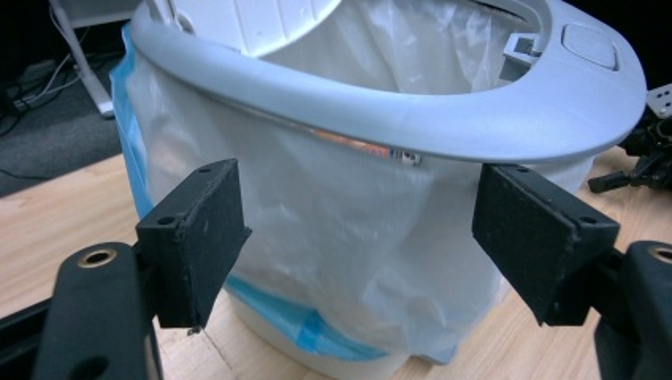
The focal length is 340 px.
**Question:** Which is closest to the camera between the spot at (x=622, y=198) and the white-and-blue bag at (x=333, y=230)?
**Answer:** The white-and-blue bag at (x=333, y=230).

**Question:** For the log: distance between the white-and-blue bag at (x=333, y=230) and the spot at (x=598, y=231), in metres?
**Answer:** About 0.078 metres.

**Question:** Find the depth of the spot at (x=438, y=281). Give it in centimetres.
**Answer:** About 12.8 centimetres.

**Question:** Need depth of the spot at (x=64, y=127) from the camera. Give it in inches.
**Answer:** About 56.3 inches.

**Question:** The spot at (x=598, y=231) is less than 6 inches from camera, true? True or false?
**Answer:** True.

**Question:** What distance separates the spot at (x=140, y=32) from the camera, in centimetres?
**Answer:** About 12.8 centimetres.

